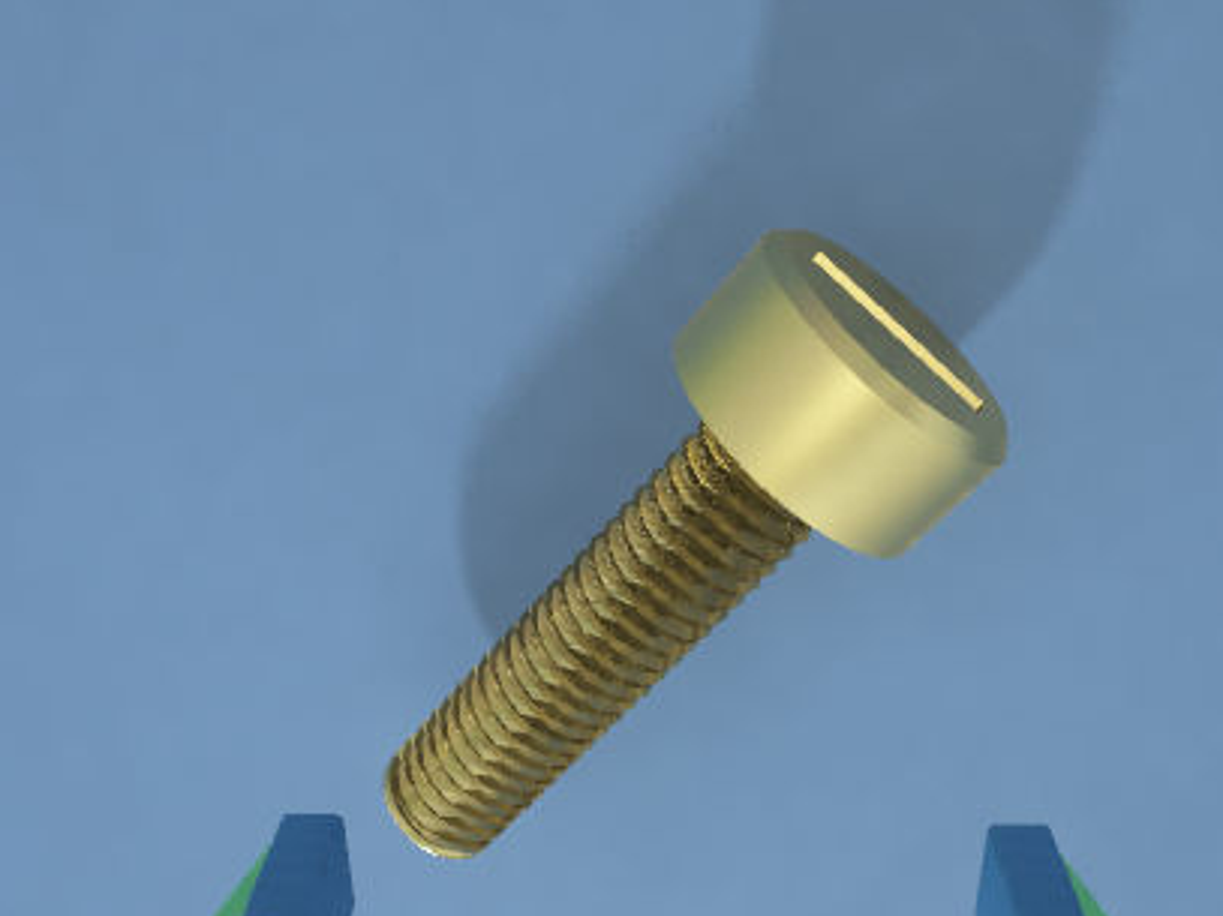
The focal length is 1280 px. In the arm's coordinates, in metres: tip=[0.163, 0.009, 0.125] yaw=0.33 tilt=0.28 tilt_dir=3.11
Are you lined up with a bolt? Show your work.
Bolt: at (710, 524)
Going straight down, the gripper lands at: (803, 560)
Error right in the picture ~ -0.007 m
Error up in the picture ~ 0.015 m
Picture right, in the arm's axes = (cos(yaw), sin(yaw)) = (cos(0.33), sin(0.33)) = (0.946, 0.324)
Picture up, in the arm's axes = (-sin(yaw), cos(yaw)) = (-0.324, 0.946)
Move = error right * picture right + error up * picture up = -0.007 * (0.946, 0.324) + 0.015 * (-0.324, 0.946) = (-0.011, 0.012) m
New position = tip + move = (0.163, 0.009) + (-0.011, 0.012) = (0.152, 0.021) m
Distance to move = sqrt((-0.011)**2 + 0.012**2) = 0.016 m
Lined up (within 0.02 m)? 0.016 < 0.02, so yes
